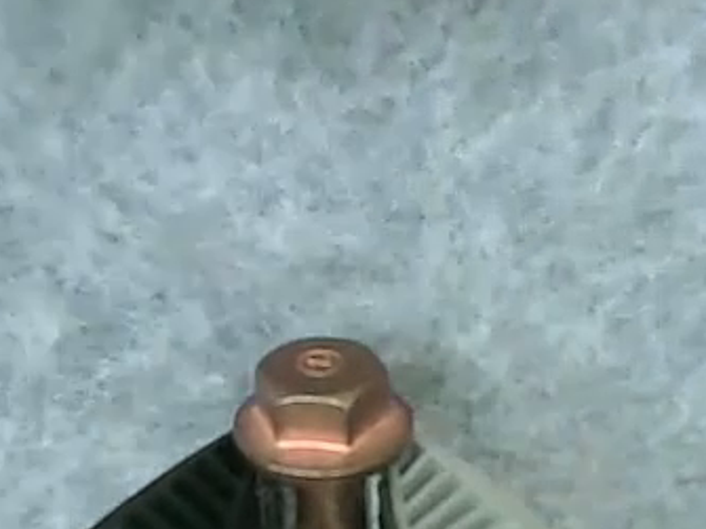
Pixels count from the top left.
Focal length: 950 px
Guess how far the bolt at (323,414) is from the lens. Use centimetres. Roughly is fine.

around 11 centimetres

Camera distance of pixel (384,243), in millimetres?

around 116 millimetres

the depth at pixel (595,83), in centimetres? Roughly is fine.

around 11 centimetres

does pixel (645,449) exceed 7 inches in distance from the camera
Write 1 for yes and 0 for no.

0

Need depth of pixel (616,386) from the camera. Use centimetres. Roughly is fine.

around 13 centimetres

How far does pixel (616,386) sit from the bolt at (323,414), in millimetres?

around 44 millimetres

